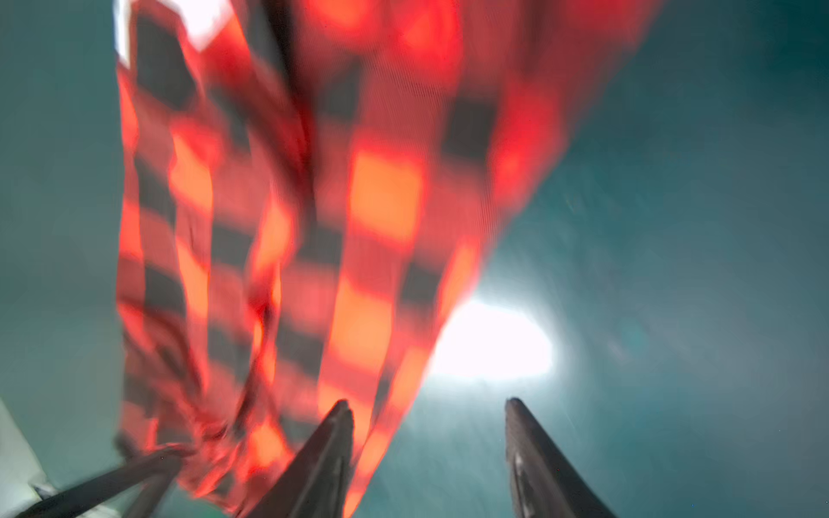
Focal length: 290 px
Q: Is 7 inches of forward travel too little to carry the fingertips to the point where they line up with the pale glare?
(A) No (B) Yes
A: A
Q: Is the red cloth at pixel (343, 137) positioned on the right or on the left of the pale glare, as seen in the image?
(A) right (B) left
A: B
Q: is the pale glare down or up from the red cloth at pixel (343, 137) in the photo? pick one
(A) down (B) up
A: A
